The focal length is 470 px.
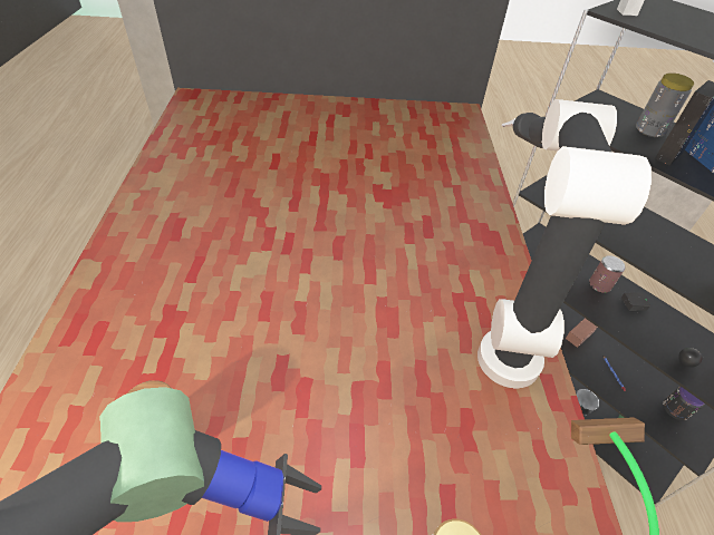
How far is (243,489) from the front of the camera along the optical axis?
587 millimetres

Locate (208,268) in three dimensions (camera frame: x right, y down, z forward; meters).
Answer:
(-0.350, 0.001, 1.117)

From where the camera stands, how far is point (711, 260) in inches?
52.71

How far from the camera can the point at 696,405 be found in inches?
59.39

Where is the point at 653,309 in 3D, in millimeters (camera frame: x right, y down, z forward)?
(973, 137, 1559)

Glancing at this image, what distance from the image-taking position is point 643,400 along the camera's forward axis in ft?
5.344

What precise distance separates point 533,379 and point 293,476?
51.4cm

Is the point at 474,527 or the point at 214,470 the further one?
the point at 474,527

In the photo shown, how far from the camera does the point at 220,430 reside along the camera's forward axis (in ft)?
2.791

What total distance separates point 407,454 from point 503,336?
10.66 inches

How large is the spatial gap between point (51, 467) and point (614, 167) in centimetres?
98.4

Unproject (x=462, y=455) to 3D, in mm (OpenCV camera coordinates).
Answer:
(187, 334, 843)

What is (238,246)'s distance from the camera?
1170 mm

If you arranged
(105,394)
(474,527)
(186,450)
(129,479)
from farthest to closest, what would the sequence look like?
(105,394), (474,527), (186,450), (129,479)

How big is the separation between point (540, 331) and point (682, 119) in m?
0.675

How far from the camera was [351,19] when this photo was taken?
5.015ft

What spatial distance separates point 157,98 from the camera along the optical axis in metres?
2.602

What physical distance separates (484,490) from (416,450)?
0.128m

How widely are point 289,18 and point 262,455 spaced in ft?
4.370

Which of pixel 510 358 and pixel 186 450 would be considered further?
pixel 510 358

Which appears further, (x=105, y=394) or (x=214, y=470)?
(x=105, y=394)

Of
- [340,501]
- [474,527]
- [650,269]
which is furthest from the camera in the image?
[650,269]

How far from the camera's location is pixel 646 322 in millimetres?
1519
